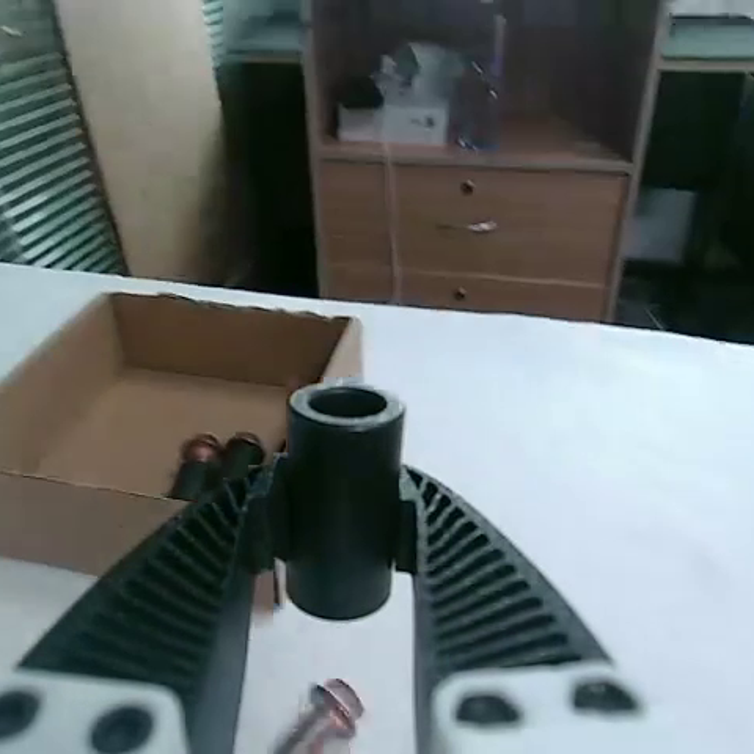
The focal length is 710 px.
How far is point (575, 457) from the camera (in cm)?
36.9
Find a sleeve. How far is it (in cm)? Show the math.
Position in the image: (346, 536)
Opposite edges: (336, 619), (340, 382)
Apparent size = √((340 - 336)² + (619 - 382)²) = 237 px
Physical size ≈ 4.5 cm
Depth = focal length × physical size / apparent size = 710 × 4.5 / 237 = 13.5 cm
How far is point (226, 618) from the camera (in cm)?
9.8
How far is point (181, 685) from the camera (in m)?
0.081
